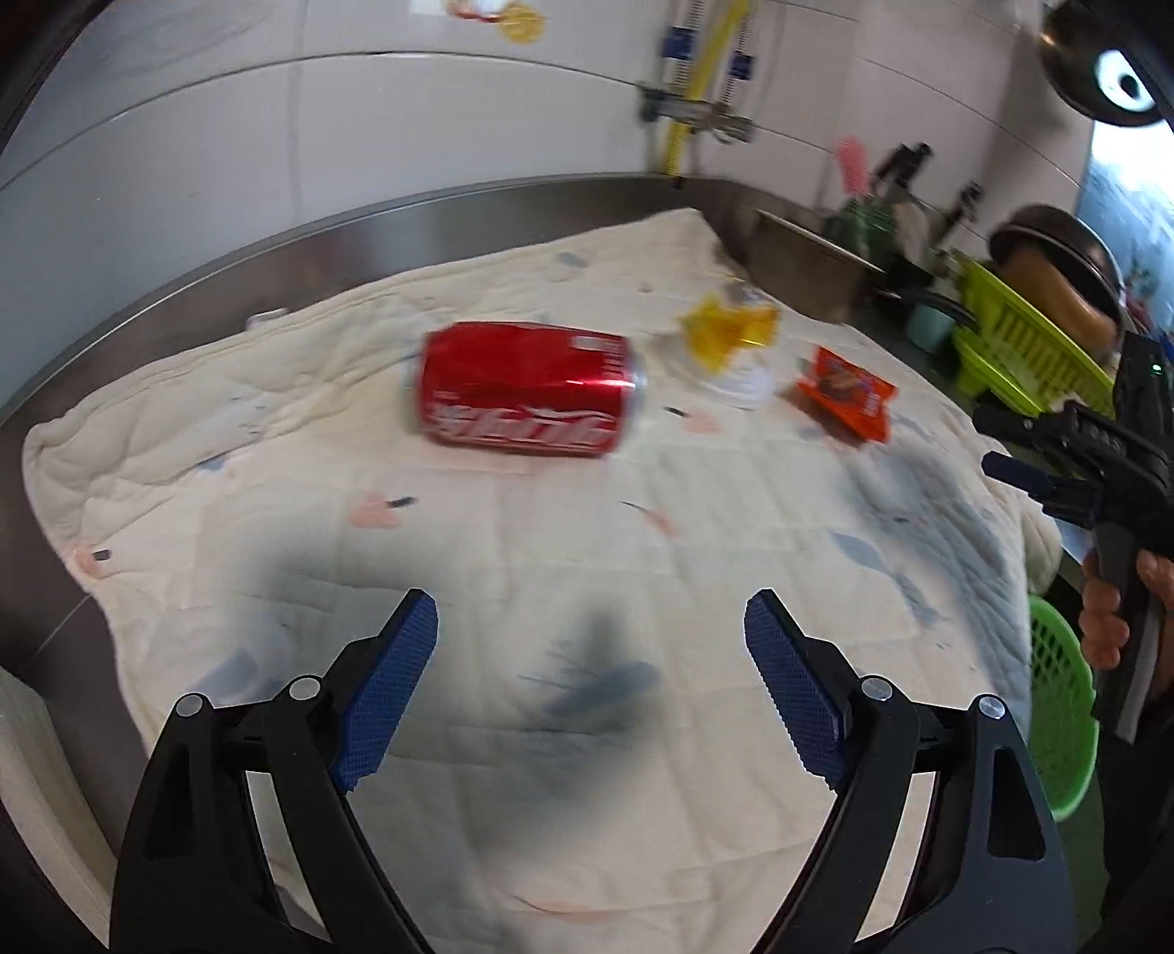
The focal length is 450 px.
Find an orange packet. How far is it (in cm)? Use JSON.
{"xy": [837, 385], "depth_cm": 31.8}
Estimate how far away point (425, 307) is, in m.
0.269
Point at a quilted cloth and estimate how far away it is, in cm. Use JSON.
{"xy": [593, 776], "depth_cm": 13.8}
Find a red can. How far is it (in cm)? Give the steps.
Position in the image: (544, 389)
Edge pixels: (420, 375), (639, 399)
Size in the image = sqrt((639 - 420)**2 + (399 - 375)**2) = 220 px
True size ~ 10.7 cm
Distance from the camera = focal length * true size / size in the image = 450 * 10.7 / 220 = 21.9 cm
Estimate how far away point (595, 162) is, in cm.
37.1
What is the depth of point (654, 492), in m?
0.243
